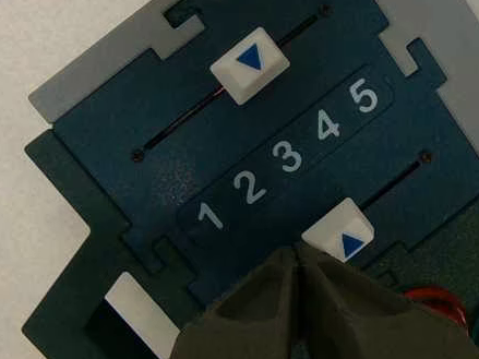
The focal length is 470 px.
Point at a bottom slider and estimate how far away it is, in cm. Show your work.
Pixel: (337, 229)
Edge pixels: (324, 215), (355, 253)
Size in the image = √((355 − 324)² + (253 − 215)²) = 49 px
Real size ≈ 1.5 cm
Distance from the camera = focal length × real size ÷ size in the image = 470 × 1.5 ÷ 49 = 14.4 cm
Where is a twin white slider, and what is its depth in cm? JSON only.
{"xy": [250, 64], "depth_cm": 12.5}
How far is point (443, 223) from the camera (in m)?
0.153
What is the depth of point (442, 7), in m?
0.146
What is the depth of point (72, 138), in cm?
13.6
